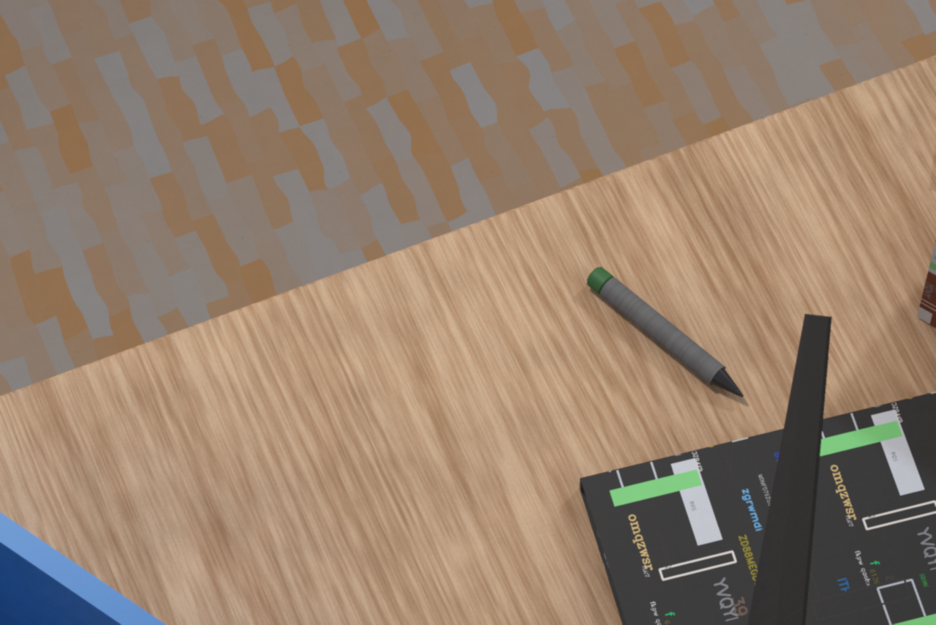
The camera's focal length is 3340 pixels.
what is distance of the pen near (661, 330) to the camera
Measure in centimeters.
143

how far is the pen near (661, 330) from the spot at pixel (578, 176) in real life
Measure in centimeters.
113

Estimate the depth separation of the spot at pixel (344, 246) relative to the spot at pixel (772, 277). Measure in centimeters.
107

quick q: the spot at pixel (741, 132) under 300 centimetres from the cam? Return a boolean.
True

Please compute the straight-line distance between the spot at pixel (715, 562) and the spot at pixel (377, 399). Measure in centimeters.
16

Does the camera see the spot at pixel (578, 176) at a greater distance than the spot at pixel (715, 562)? Return a boolean.
True

